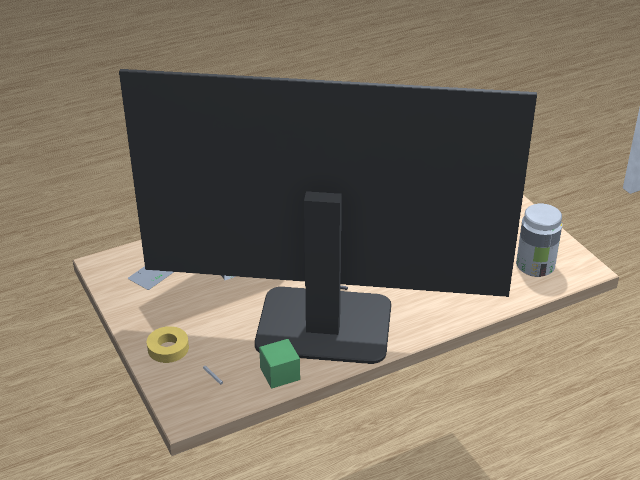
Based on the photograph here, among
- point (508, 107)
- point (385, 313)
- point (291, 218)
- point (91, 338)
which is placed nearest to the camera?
point (508, 107)

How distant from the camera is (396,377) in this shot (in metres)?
2.913

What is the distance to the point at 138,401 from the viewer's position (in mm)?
2843

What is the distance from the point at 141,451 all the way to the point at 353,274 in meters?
1.226

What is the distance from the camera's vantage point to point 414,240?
164.7 cm

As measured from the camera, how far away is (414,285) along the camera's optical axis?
1702 millimetres

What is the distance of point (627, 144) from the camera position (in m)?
3.869

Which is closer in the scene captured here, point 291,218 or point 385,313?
point 291,218

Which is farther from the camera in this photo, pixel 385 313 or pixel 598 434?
pixel 598 434

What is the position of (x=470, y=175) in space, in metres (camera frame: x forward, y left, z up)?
(1.562, -0.224, 0.096)

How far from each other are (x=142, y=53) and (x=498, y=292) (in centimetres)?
307.9

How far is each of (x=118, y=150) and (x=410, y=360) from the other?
2.347 m

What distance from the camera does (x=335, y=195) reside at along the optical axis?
5.263 feet

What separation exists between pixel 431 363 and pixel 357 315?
121.3cm

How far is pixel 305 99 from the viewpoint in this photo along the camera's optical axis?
1.517m

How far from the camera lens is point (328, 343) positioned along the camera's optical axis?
5.695ft

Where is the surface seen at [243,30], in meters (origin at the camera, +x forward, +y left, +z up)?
(4.623, 0.337, 0.924)
